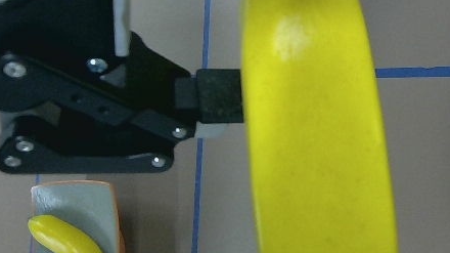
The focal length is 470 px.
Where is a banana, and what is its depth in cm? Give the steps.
Position in the image: (317, 152)
Opposite edges: (246, 125), (380, 110)
Size in the image = sqrt((380 - 246)^2 + (125 - 110)^2) = 135 px
Real size ≈ 3.5 cm
Distance from the camera = focal length * real size / size in the image = 470 * 3.5 / 135 = 12.2 cm
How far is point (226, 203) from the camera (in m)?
0.587
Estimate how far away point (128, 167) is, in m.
0.186
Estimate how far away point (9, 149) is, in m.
0.165
